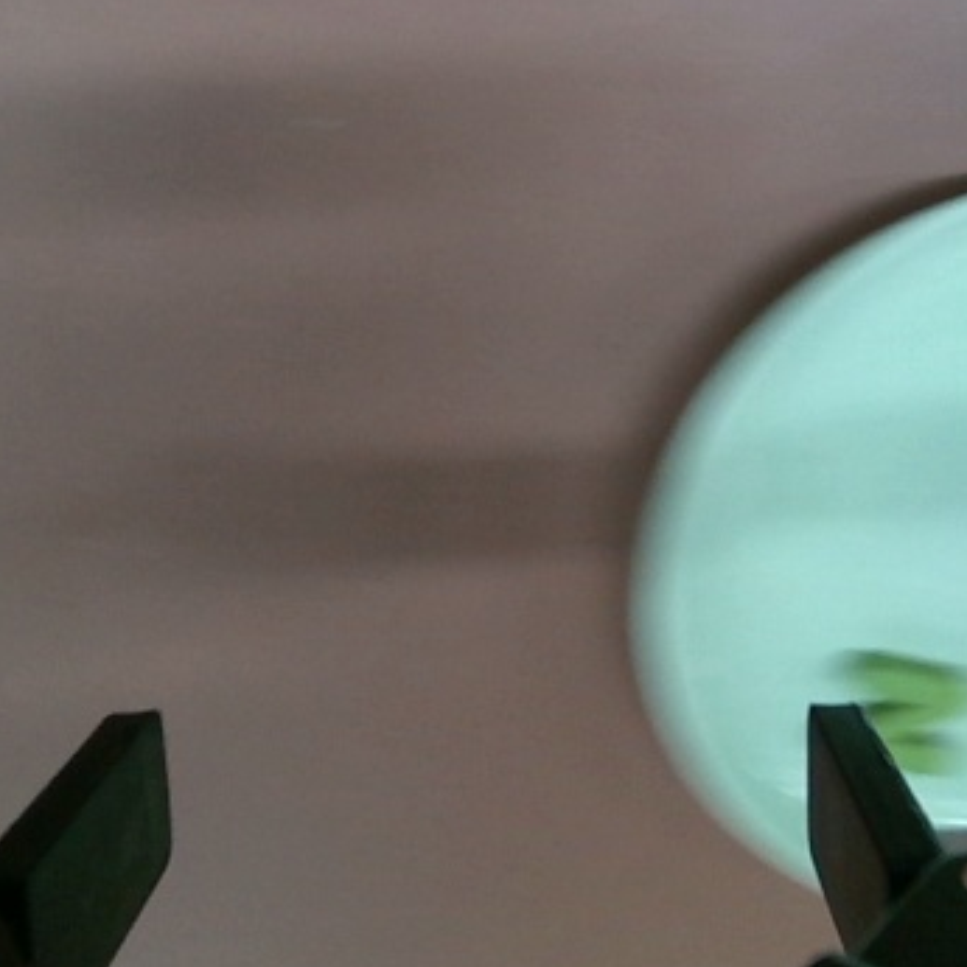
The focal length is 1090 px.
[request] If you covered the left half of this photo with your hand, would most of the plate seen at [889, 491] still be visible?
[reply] yes
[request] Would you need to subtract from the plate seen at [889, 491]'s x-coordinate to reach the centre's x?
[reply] yes
